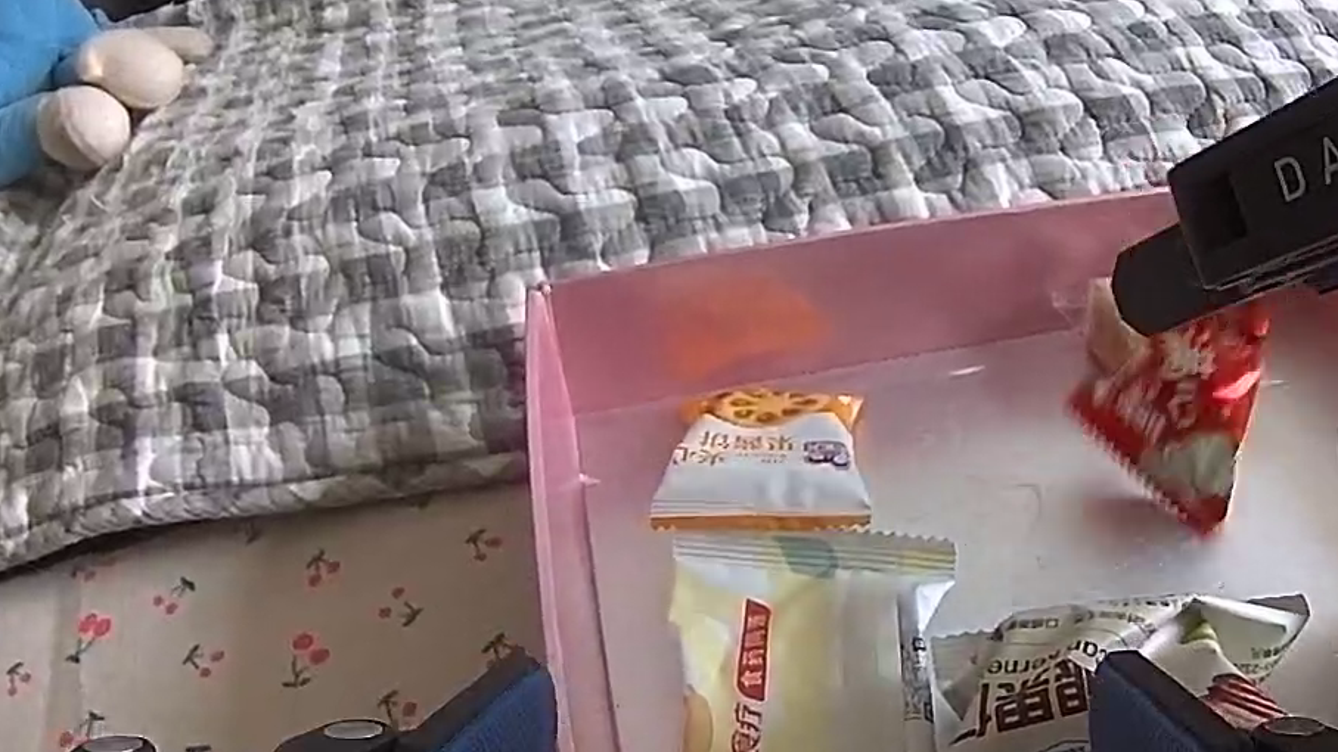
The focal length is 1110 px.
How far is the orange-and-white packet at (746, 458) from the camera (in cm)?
26.7
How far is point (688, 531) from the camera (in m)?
0.249
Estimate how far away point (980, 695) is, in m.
0.180
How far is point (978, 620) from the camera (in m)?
0.250
